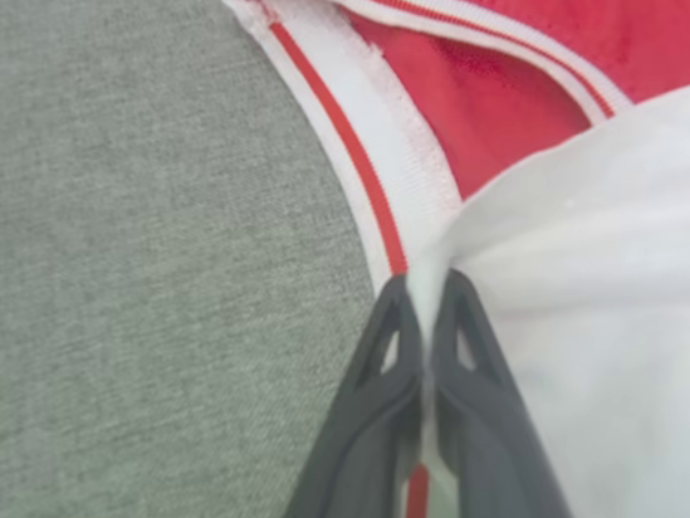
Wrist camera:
pixel (229, 86) depth:
15.7 cm.
pixel (454, 414) depth (from camera):
7.6 cm.
d(pixel (656, 216), pixel (229, 86)):
10.5 cm.
